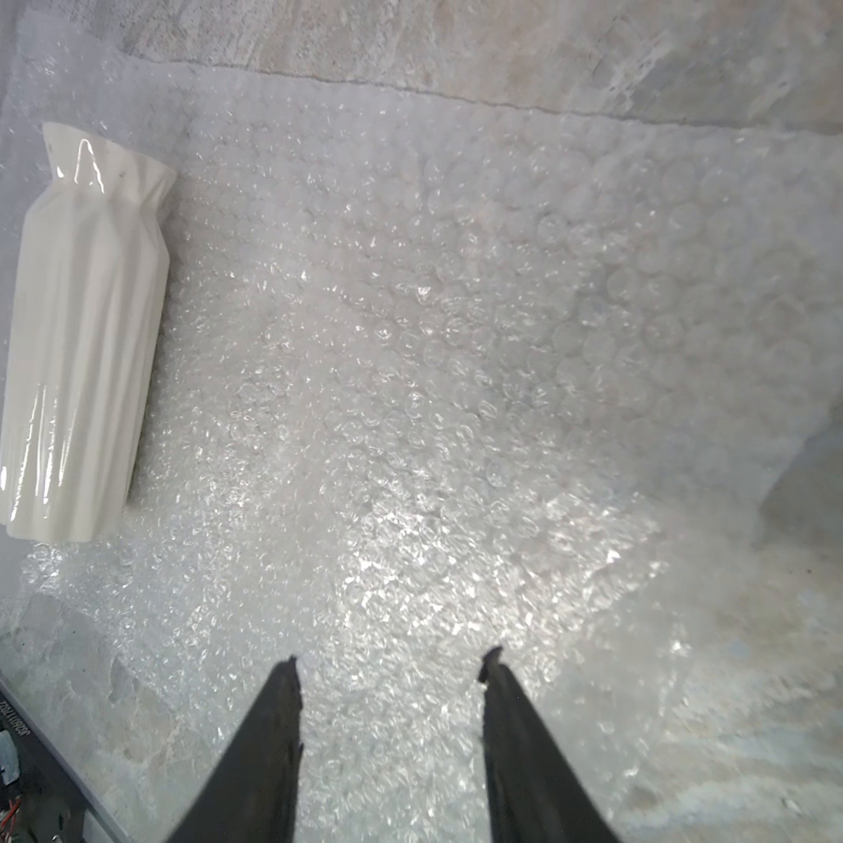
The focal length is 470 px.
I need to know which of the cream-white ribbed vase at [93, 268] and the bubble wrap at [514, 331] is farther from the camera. cream-white ribbed vase
